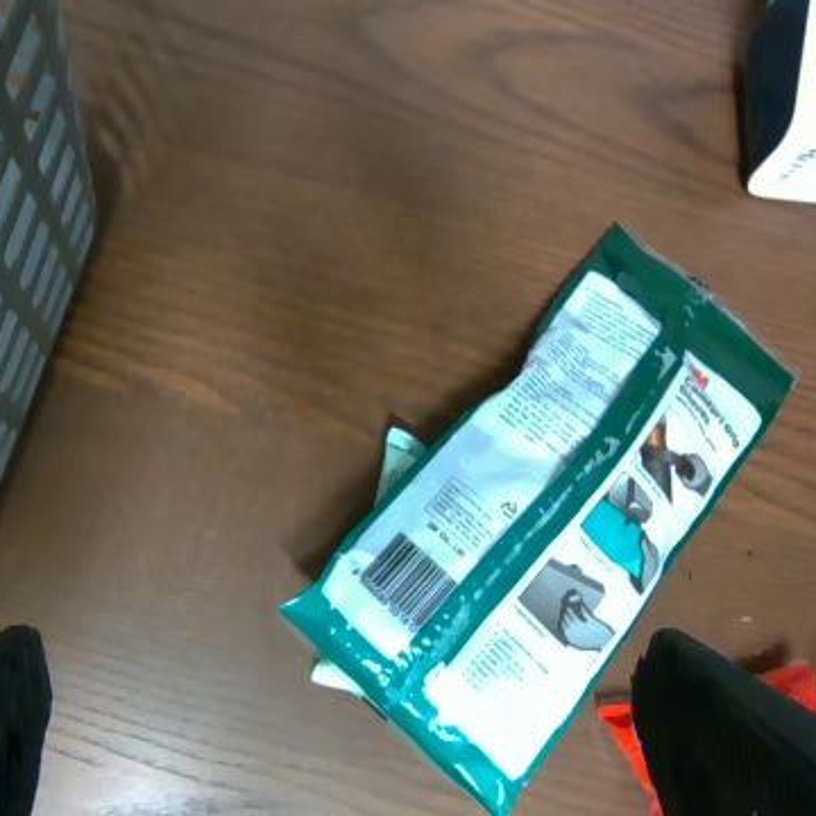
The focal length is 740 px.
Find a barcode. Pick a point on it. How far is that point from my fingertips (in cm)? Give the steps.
Where the fingertips would meet: pixel (329, 669), depth ≈ 9.5 cm
Barcode: pixel (404, 576), depth ≈ 33.9 cm
Forward = object depth - fingertip depth = 33.9 - 9.5 = 24.4 cm
Right of the fingertips ≈ 3.2 cm
Down from the fingertips ≈ 4.3 cm
Total distance = √(forward² + right² + down²) = √(24.4² + 3.2² + 4.3²) = 25.0 cm
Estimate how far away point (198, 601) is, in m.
0.370
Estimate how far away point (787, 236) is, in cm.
45.0
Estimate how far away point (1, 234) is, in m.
0.238
